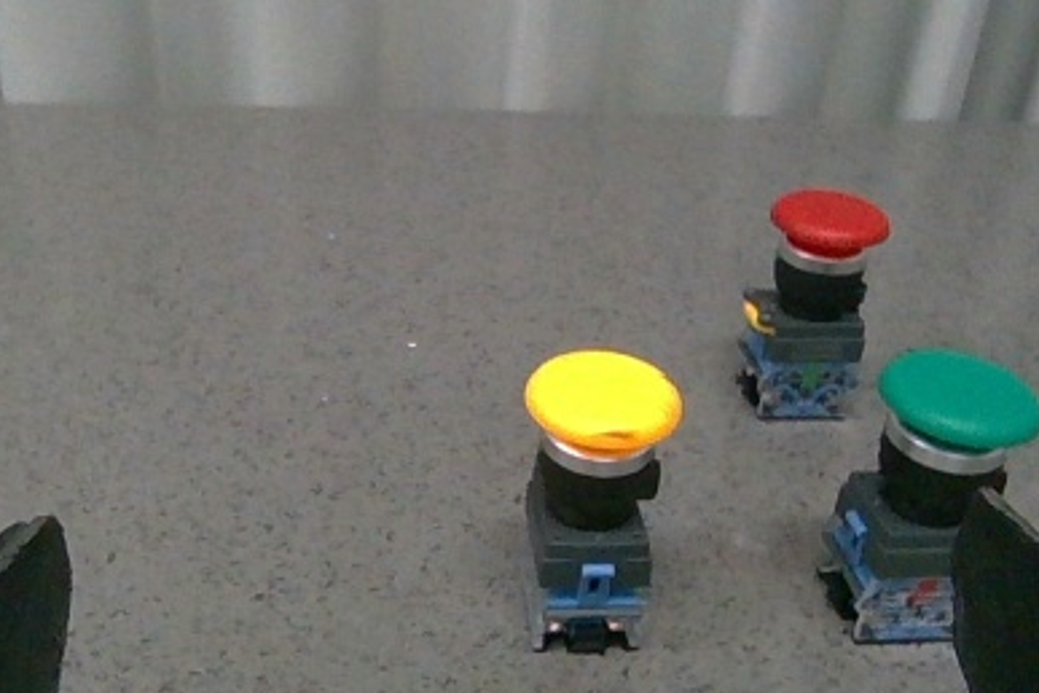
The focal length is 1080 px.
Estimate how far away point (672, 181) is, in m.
0.586
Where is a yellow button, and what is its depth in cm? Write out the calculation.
Location: (600, 401)
Edge pixels: (526, 391), (680, 413)
Size in the image = √((680 − 526)² + (413 − 391)²) = 156 px
Physical size ≈ 3.8 cm
Depth = focal length × physical size ÷ size in the image = 1080 × 3.8 ÷ 156 = 26.3 cm
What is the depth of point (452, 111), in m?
0.696
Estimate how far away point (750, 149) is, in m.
0.636
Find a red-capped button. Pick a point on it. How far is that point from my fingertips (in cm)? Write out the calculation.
Where the fingertips would meet: at (502, 511), depth ≈ 10.2 cm
Red-capped button: at (828, 221), depth ≈ 35.7 cm
Ahead = object depth − fingertip depth = 35.7 − 10.2 = 25.5 cm
Right of the fingertips ≈ 13.5 cm
Down from the fingertips ≈ -5.0 cm
Distance = √(ahead² + right² + down²) = √(25.5² + 13.5² + (-5.0)²) = 29.3 cm
